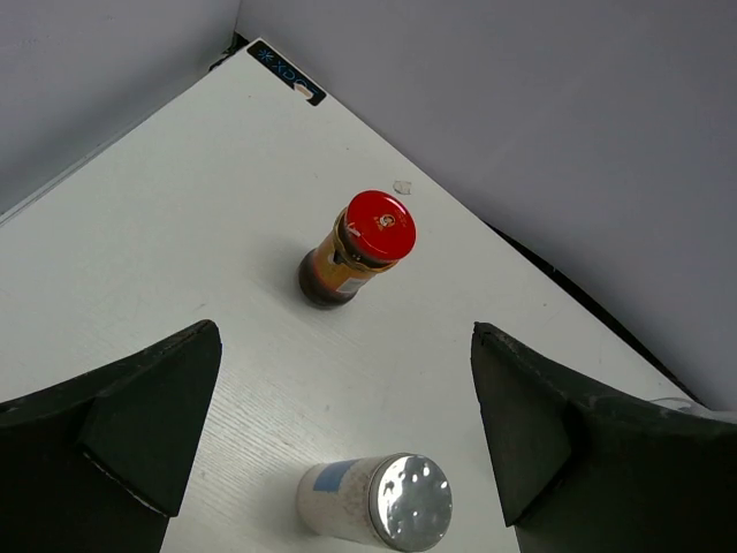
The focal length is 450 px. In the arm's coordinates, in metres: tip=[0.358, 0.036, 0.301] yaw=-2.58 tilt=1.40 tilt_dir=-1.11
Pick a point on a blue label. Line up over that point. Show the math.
Blue label: at (328, 480)
Going straight down, the gripper lands at: (189, 443)
Gap right in the picture ≈ 0.097 m
Gap up in the picture ≈ -0.029 m
Picture right, in the arm's axes = (cos(yaw), sin(yaw)) = (cos(-2.58), sin(-2.58)) = (-0.846, -0.533)
Picture up, in the arm's axes = (-sin(yaw), cos(yaw)) = (0.533, -0.846)
Move = gap right × picture right + gap up × picture up = 0.097 × (-0.846, -0.533) + (-0.029) × (0.533, -0.846) = (-0.098, -0.027) m
Target = tip + move = (0.358, 0.036) + (-0.098, -0.027) = (0.260, 0.009) m
Length of the move = √((-0.098)² + (-0.027)²) = 0.102 m
Lined up before moving (within 0.02 m)? 0.102 ≥ 0.02, so no
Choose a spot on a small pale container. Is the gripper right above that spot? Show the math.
Small pale container: at (389, 501)
Going straight down, the gripper lands at: (189, 443)
Gap right in the picture ≈ 0.101 m
Gap up in the picture ≈ -0.046 m
Picture right, in the arm's axes = (cos(yaw), sin(yaw)) = (cos(-2.58), sin(-2.58)) = (-0.846, -0.533)
Picture up, in the arm's axes = (-sin(yaw), cos(yaw)) = (0.533, -0.846)
Move = gap right × picture right + gap up × picture up = 0.101 × (-0.846, -0.533) + (-0.046) × (0.533, -0.846) = (-0.110, -0.015) m
Target = tip + move = (0.358, 0.036) + (-0.110, -0.015) = (0.248, 0.021) m
Length of the move = √((-0.110)² + (-0.015)²) = 0.111 m
Lined up (within 0.02 m)? 0.111 ≥ 0.02, so no
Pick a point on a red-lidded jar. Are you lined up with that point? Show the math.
Red-lidded jar: at (372, 235)
Going straight down, the gripper lands at: (189, 443)
Gap right in the picture ≈ 0.095 m
Gap up in the picture ≈ 0.152 m
Picture right, in the arm's axes = (cos(yaw), sin(yaw)) = (cos(-2.58), sin(-2.58)) = (-0.846, -0.533)
Picture up, in the arm's axes = (-sin(yaw), cos(yaw)) = (0.533, -0.846)
Move = gap right × picture right + gap up × picture up = 0.095 × (-0.846, -0.533) + 0.152 × (0.533, -0.846) = (0.001, -0.179) m
Target = tip + move = (0.358, 0.036) + (0.001, -0.179) = (0.359, -0.143) m
Length of the move = √(0.001² + (-0.179)²) = 0.179 m
Lined up (within 0.02 m)? 0.179 ≥ 0.02, so no
